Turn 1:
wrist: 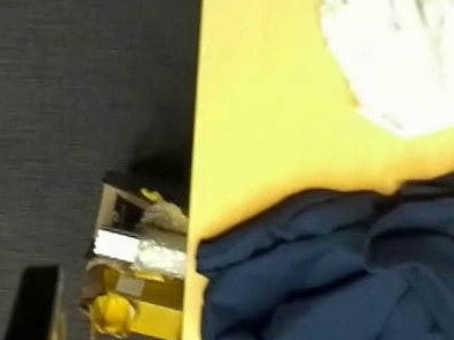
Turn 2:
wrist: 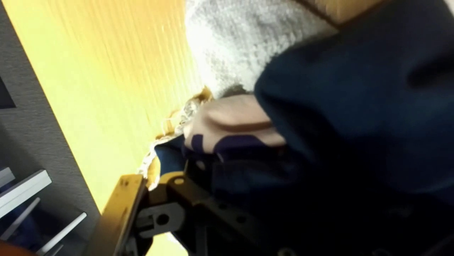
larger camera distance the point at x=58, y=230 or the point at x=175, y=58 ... The point at x=58, y=230.
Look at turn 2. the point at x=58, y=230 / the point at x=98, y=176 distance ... 2.3 m.
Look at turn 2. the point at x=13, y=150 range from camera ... 1.8 m.
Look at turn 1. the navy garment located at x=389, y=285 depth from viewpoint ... 0.7 m.
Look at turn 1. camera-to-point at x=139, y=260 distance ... 1.3 m.
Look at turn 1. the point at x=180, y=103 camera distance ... 1.5 m.
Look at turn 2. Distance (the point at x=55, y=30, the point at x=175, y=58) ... 0.1 m.
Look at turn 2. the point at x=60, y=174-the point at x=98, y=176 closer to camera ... The point at x=98, y=176.
